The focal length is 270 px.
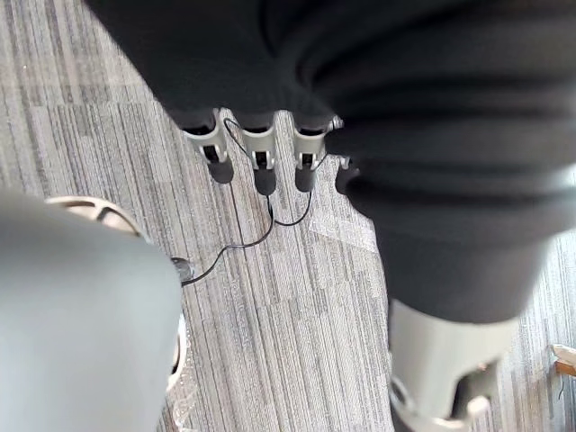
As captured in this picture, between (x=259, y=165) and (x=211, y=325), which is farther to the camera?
(x=211, y=325)

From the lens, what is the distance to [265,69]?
6.6 cm

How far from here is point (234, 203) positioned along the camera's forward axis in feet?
1.874

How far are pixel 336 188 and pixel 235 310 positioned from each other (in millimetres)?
360

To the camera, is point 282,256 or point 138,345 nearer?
point 138,345

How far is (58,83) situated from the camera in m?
0.468

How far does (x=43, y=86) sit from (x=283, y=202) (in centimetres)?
47.1

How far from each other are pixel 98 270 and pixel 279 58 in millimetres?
98

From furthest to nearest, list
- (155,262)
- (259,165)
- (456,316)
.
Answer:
(259,165) > (155,262) > (456,316)

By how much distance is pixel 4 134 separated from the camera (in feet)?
1.450

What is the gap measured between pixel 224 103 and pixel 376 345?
0.746m

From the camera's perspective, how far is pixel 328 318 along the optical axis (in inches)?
25.65

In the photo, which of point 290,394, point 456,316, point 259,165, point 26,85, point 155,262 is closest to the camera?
point 456,316

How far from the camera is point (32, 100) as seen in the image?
455 millimetres

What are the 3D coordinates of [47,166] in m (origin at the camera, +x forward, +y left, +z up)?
(0.462, 0.422, 0.100)

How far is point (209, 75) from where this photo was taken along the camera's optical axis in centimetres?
7.2

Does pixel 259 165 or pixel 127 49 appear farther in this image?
pixel 259 165

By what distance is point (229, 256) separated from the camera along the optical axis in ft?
1.861

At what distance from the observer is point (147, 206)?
1.683 feet

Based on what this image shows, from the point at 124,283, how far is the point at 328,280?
0.571 metres

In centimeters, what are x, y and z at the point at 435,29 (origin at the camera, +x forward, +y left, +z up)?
(4.2, -2.2, 3.0)

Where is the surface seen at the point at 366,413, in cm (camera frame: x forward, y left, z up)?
(69.2, -18.5, -48.0)

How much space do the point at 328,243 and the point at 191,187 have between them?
0.329 meters
